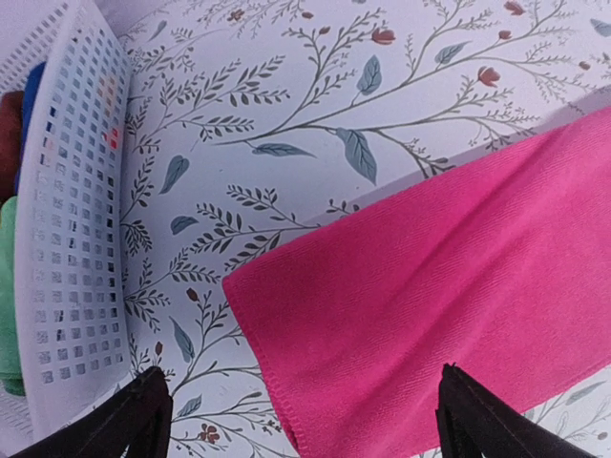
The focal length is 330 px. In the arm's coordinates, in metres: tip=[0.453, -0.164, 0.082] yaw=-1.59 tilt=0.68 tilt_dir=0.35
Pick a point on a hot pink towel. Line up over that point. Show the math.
Hot pink towel: at (478, 269)
Going straight down, the gripper lands at: (342, 348)
Gap right in the picture ≈ 0.070 m
Gap up in the picture ≈ 0.037 m
Picture right, in the arm's axes = (cos(yaw), sin(yaw)) = (cos(-1.59), sin(-1.59)) = (-0.019, -1.000)
Picture up, in the arm's axes = (-sin(yaw), cos(yaw)) = (1.000, -0.019)
Move = gap right * picture right + gap up * picture up = 0.070 * (-0.019, -1.000) + 0.037 * (1.000, -0.019) = (0.036, -0.071) m
Goal = tip + move = (0.453, -0.164) + (0.036, -0.071) = (0.489, -0.235) m
Length of the move = sqrt(0.036^2 + (-0.071)^2) = 0.080 m
Lined up before the move (within 0.02 m)? 0.080 >= 0.02, so no
